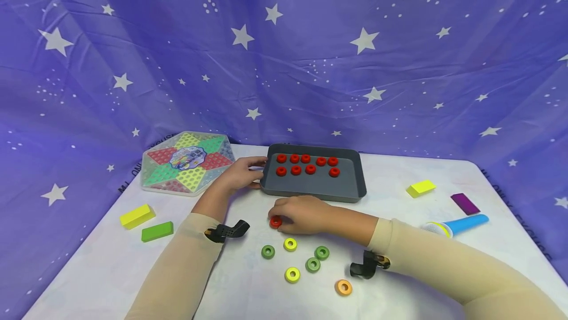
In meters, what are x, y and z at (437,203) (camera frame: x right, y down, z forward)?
(0.394, 0.122, 0.517)

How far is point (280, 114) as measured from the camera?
1.833 ft

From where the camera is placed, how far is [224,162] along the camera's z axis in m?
0.59

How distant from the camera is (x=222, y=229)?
1.304 feet

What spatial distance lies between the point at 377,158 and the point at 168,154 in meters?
0.66

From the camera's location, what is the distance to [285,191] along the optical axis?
53.4 cm

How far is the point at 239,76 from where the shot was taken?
47.8 cm

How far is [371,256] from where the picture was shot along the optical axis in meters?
0.36

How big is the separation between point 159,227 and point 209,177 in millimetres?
175

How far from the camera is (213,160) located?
0.60 meters

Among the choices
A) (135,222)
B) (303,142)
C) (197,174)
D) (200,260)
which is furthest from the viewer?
(303,142)

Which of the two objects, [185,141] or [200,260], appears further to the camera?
[185,141]

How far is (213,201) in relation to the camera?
405mm

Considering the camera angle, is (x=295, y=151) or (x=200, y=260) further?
(x=295, y=151)

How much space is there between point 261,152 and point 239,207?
244 millimetres

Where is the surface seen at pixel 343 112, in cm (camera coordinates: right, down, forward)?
(15.1, -13.1, 50.3)

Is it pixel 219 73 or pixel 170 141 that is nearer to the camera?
pixel 219 73

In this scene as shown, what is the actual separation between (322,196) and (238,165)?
0.23 meters

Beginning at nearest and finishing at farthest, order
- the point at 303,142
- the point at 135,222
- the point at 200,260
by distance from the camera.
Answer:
the point at 200,260
the point at 135,222
the point at 303,142

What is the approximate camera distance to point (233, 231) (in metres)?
0.40

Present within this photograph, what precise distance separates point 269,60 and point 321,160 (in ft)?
1.04

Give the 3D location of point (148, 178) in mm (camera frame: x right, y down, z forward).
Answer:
(-369, 56, 557)

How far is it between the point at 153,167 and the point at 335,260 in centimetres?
55.0
